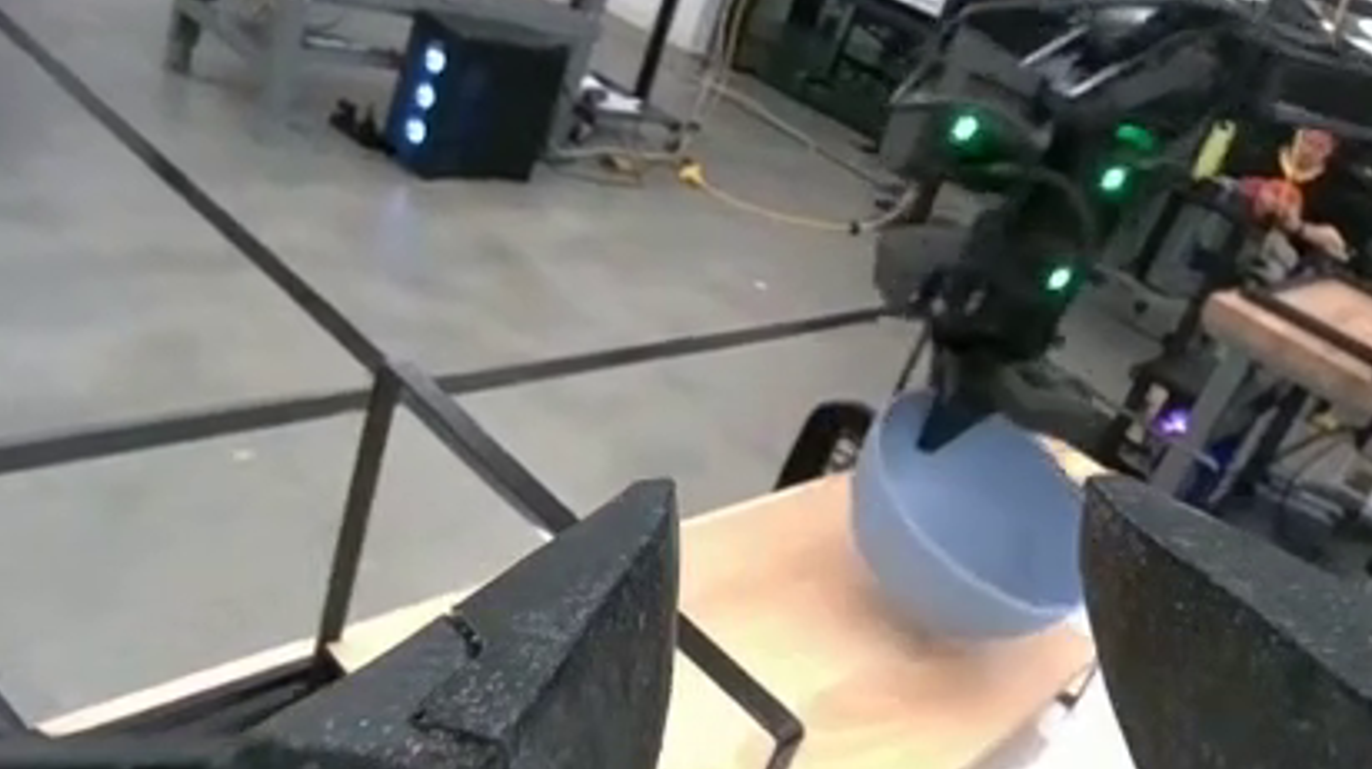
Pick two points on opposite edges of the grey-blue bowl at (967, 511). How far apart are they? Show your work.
Actual size ≈ 12.1 cm
Opposite edges: (967, 434), (967, 637)
Size in pixels = 637 − 434 = 203 px
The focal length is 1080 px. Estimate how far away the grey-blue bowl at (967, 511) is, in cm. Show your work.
Distance from the camera = focal length × actual size ÷ size in pixels = 1080 × 12.1 ÷ 203 = 64.4 cm
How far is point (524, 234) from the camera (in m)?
3.219
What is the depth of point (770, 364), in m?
3.031
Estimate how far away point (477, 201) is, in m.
3.304
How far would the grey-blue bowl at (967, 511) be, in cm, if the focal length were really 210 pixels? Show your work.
Distance from the camera = focal length × actual size ÷ size in pixels = 210 × 12.1 ÷ 203 = 12.5 cm
